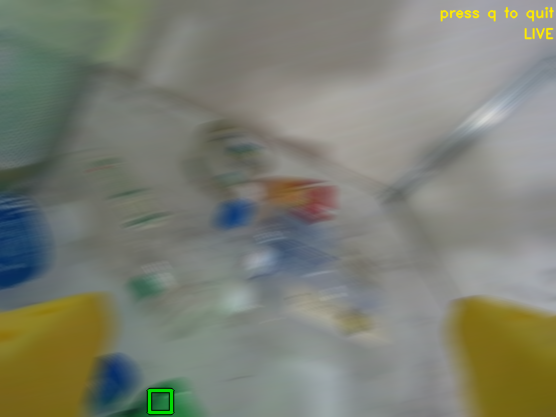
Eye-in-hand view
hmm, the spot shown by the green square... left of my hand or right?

Left

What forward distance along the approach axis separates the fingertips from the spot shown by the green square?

46 mm

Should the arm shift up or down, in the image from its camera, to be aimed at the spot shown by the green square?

Down

